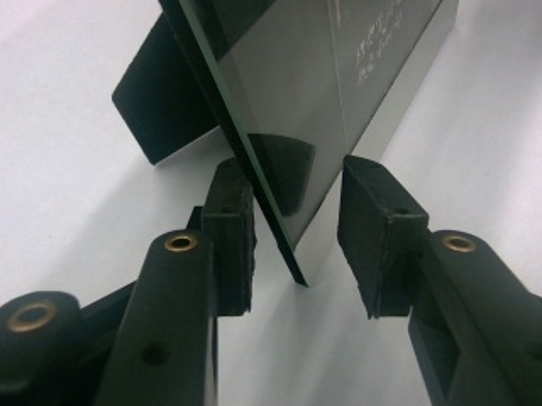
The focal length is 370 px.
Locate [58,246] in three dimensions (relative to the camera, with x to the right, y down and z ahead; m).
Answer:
(-0.085, 0.017, 0.147)

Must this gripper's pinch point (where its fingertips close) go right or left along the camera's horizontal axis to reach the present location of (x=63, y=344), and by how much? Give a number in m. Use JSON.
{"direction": "left", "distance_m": 0.036}

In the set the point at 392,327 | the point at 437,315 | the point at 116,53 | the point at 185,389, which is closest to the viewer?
the point at 185,389

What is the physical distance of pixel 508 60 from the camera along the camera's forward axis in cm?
17.3

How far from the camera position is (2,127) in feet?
0.603

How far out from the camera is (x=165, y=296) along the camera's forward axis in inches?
2.37

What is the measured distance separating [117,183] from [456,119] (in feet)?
0.492

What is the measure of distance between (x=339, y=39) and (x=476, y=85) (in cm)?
10.9

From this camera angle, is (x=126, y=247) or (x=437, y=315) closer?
(x=437, y=315)

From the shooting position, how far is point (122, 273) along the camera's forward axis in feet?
0.454

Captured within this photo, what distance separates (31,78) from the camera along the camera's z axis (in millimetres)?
200

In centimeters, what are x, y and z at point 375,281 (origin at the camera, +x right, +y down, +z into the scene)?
(2.3, 1.7, 8.1)

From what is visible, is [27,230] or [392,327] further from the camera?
[27,230]

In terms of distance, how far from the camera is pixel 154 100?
136 millimetres

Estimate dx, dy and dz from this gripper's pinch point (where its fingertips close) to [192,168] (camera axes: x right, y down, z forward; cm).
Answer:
(-4.0, -1.0, 5.2)

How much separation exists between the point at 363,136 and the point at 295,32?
52mm

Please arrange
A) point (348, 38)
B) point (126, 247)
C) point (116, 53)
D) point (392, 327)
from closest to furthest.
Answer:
1. point (348, 38)
2. point (392, 327)
3. point (126, 247)
4. point (116, 53)

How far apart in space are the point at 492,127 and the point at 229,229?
13.5 cm

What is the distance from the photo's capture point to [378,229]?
0.079m

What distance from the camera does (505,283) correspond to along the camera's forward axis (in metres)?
0.062

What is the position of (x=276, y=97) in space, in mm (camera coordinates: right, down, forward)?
(1, -22, 78)

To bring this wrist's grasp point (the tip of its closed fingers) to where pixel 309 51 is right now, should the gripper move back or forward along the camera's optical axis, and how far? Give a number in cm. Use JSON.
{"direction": "back", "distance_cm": 2.5}

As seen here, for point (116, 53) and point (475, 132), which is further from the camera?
point (116, 53)

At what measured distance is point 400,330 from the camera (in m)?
0.119

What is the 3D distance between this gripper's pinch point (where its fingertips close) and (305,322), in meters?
0.048

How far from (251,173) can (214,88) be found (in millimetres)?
22
